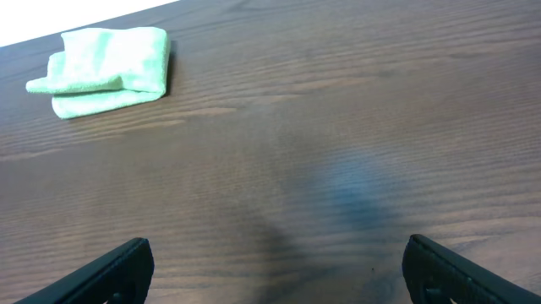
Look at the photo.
Forward gap along the gripper's axis between gripper tips and the cloth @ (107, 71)?
approximately 28.2 cm
How far left/right must the TCP travel to sit in line with the cloth?
left by 20.8 cm
vertical distance from gripper axis to the cloth (tool frame)?
up by 1.3 cm
